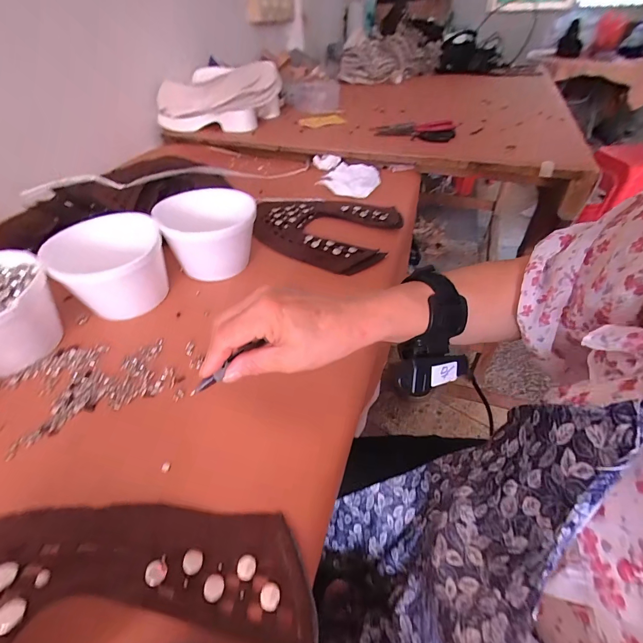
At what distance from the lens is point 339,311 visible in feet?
0.84

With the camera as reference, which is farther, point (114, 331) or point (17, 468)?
point (114, 331)

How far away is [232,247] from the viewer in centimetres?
43.0

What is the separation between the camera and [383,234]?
526mm

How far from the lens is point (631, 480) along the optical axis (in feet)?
0.57

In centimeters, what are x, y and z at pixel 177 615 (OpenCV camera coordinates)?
(-8.2, 16.8, 19.5)

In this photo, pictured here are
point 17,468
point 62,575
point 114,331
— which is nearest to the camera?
point 62,575

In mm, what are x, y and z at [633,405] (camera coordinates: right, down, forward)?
(163, 44, 178)

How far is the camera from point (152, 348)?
369 mm

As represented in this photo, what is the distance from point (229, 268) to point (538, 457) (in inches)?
15.16

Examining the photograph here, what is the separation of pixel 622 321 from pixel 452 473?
25.4cm

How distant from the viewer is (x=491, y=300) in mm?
305

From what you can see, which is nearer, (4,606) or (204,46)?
(4,606)

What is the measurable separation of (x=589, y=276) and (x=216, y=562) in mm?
322

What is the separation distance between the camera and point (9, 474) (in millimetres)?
269

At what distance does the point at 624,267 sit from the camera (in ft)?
0.69

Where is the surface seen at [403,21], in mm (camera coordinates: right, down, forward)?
(246, -903, 1032)

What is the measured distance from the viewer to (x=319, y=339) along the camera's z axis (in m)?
0.25

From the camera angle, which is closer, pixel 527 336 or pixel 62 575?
pixel 62 575

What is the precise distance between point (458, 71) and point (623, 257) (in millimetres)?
1264

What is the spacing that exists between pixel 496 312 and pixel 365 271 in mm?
196

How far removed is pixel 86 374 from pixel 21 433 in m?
0.07

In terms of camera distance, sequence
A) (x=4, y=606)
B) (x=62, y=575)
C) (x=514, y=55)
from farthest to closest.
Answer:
(x=514, y=55)
(x=62, y=575)
(x=4, y=606)
